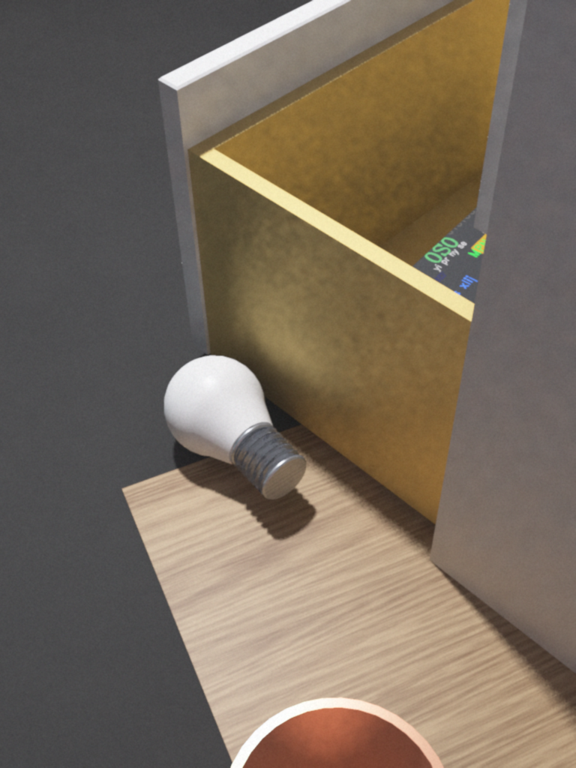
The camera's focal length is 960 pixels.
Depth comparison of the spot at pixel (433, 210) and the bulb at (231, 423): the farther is the spot at pixel (433, 210).
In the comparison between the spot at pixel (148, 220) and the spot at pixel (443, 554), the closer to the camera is the spot at pixel (443, 554).
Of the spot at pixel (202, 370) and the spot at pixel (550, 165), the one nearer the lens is the spot at pixel (550, 165).
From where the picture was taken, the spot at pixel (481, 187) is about 29.7 cm away.
